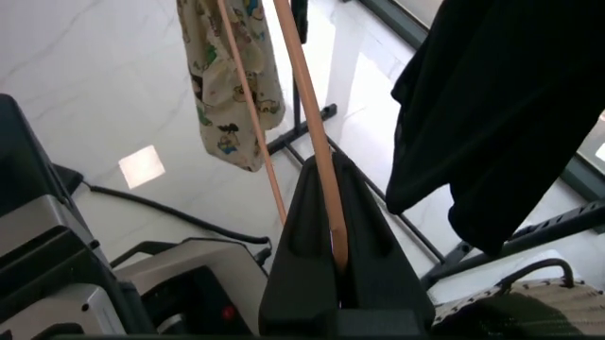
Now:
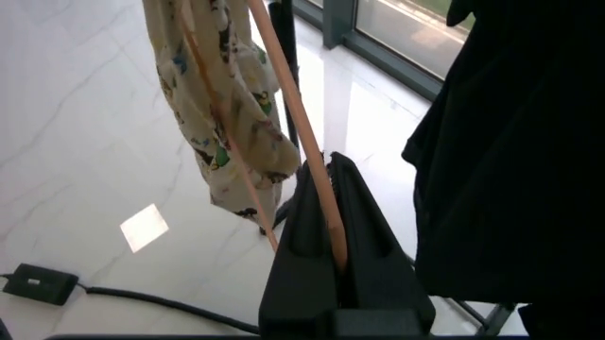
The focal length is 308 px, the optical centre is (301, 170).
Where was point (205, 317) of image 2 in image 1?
[196, 224]
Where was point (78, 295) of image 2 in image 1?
[83, 190]
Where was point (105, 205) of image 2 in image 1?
[112, 118]
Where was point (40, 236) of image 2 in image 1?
[50, 137]
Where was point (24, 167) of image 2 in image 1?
[36, 74]
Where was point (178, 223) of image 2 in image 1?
[179, 142]
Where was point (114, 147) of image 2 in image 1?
[125, 67]
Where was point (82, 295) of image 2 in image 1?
[86, 191]
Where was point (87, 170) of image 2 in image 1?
[97, 84]
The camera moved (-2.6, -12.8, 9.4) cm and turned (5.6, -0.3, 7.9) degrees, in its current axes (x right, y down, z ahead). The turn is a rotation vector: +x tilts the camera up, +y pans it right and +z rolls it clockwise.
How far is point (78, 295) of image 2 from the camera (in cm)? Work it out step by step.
In image 1: (83, 190)
Lens distortion: small
With the camera's turn undone = (83, 190) rotated by (-5.6, 0.3, -7.9) degrees = (89, 251)
Disparity in y = 251 - 295 = -44 px
Pixels from centre = 251 - 170 = 81 px
Depth = (focal length × move down - pixels from centre × move ahead) / disparity = (308 × (-12.8) - 81 × 9.4) / (-44) = (-3942.4 - 761.4) / (-44) = -4703.8 / (-44) = 106.9 cm
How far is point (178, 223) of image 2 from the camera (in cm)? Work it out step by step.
In image 1: (179, 142)
Lens distortion: small
With the camera's turn undone = (179, 142) rotated by (-5.6, 0.3, -7.9) degrees = (180, 189)
Disparity in y = 189 - 223 = -34 px
Pixels from centre = 189 - 170 = 19 px
Depth = (focal length × move down - pixels from centre × move ahead) / disparity = (308 × (-12.8) - 19 × 9.4) / (-34) = (-3942.4 - 178.6) / (-34) = -4121 / (-34) = 121.2 cm
